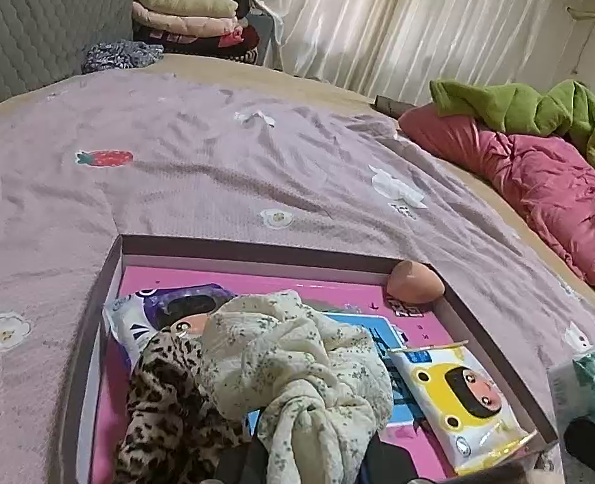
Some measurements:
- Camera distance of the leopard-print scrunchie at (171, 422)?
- Roughly 0.150 m.
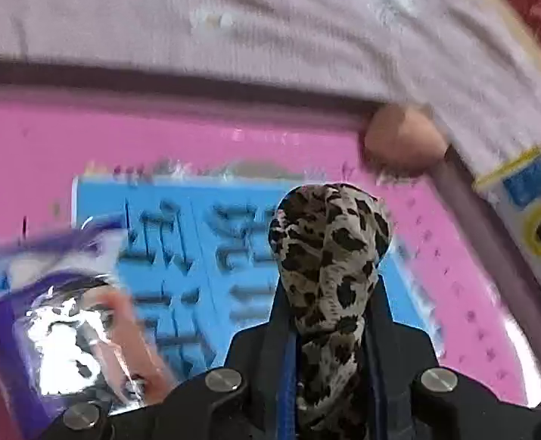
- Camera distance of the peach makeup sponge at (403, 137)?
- Roughly 0.279 m.
